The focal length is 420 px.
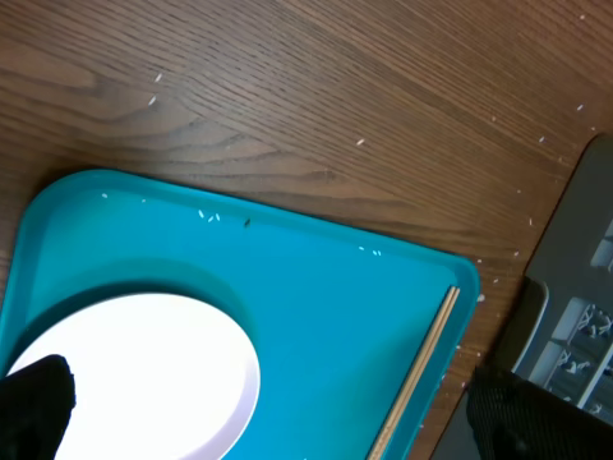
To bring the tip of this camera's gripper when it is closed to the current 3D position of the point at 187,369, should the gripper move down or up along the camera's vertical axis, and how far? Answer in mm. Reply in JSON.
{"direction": "down", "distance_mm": 74}

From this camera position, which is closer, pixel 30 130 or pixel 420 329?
pixel 30 130

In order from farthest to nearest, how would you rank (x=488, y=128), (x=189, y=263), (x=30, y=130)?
(x=488, y=128) → (x=189, y=263) → (x=30, y=130)

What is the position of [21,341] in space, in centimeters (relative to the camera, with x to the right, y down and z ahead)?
(-18.7, 7.3, 25.5)

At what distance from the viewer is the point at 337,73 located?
1.009ft

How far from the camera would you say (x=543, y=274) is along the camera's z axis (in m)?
0.463

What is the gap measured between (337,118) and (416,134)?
0.079 meters

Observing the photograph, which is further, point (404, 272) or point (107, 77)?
point (404, 272)

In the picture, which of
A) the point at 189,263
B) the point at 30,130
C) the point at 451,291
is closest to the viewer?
the point at 30,130

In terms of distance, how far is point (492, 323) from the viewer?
1.597 feet

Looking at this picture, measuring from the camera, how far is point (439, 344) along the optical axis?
448mm

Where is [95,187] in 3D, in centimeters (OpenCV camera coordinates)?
(-13.3, -2.7, 25.0)

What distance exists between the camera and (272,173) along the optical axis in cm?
30.8

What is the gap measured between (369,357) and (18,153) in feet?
1.117

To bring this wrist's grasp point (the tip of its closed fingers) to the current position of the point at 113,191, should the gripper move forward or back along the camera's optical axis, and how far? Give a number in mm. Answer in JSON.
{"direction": "forward", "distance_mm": 162}

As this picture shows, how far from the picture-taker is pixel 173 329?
29.7cm

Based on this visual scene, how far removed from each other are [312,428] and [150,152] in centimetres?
30.5

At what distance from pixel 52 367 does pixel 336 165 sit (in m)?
0.271

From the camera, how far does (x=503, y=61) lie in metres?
0.374

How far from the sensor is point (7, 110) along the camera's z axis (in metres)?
0.221

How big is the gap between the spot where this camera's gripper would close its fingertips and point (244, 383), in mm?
261

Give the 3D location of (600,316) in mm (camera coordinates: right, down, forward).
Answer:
(280, 82, 416)

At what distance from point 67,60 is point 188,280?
16.2cm

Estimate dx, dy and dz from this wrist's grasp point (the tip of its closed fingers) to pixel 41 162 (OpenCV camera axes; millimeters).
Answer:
(-151, -75, 142)

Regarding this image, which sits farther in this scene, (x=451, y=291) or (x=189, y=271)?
(x=451, y=291)

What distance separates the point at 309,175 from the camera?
32.3 cm

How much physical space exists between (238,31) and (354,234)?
179mm
